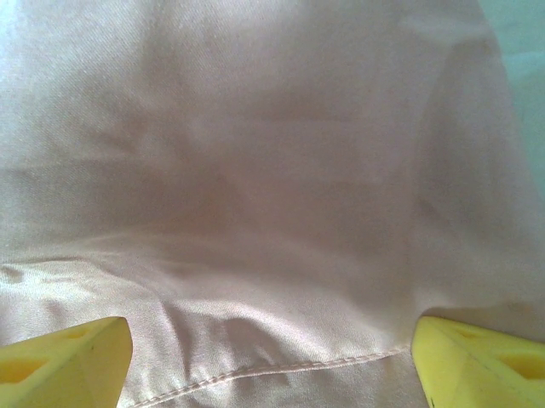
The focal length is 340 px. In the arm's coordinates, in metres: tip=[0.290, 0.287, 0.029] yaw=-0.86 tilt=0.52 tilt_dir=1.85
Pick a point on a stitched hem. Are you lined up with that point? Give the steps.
Stitched hem: at (281, 370)
Going straight down, the gripper lands at: (288, 318)
Error right in the image ≈ -0.001 m
Error up in the image ≈ -0.019 m
Image right, in the arm's axes = (cos(yaw), sin(yaw)) = (cos(-0.86), sin(-0.86)) = (0.652, -0.758)
Image up, in the arm's axes = (-sin(yaw), cos(yaw)) = (0.758, 0.652)
Move = error right · image right + error up · image up = -0.001 · (0.652, -0.758) + (-0.019) · (0.758, 0.652) = (-0.015, -0.012) m
Target = tip + move = (0.290, 0.287) + (-0.015, -0.012) = (0.275, 0.275) m
Distance to move = √((-0.015)² + (-0.012)²) = 0.019 m
Lined up (within 0.02 m)? 0.019 < 0.02, so yes
